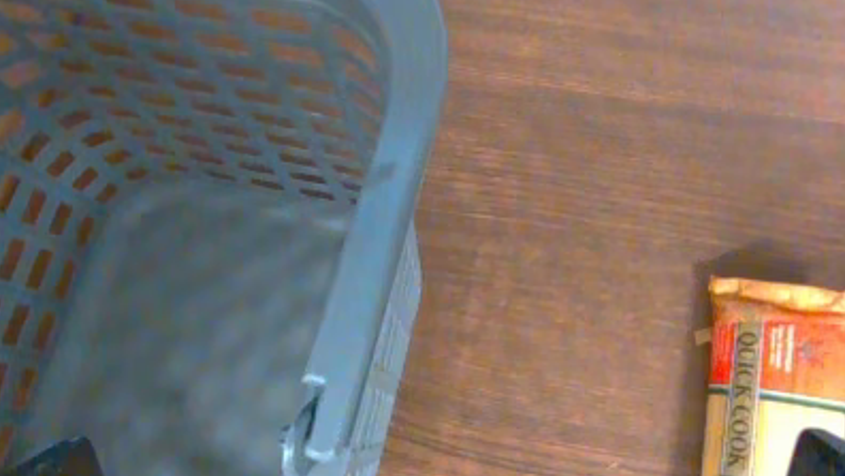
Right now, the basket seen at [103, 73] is 13.6 in from the gripper tips.
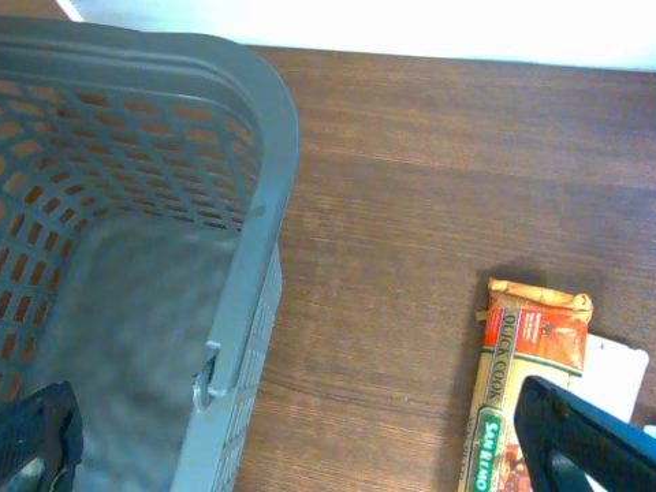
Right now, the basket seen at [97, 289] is 17.2 in from the gripper tips.
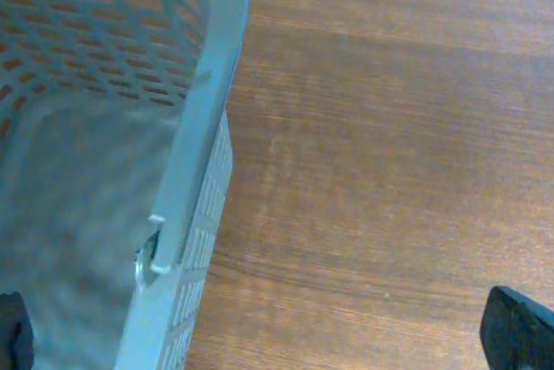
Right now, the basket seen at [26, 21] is 13.4 in from the gripper tips.
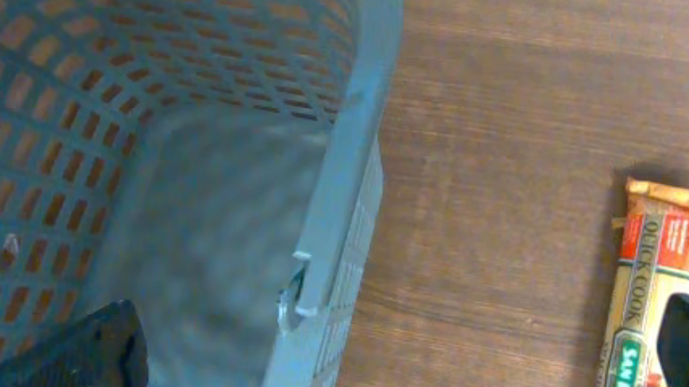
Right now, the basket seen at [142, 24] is 13.8 in from the gripper tips.
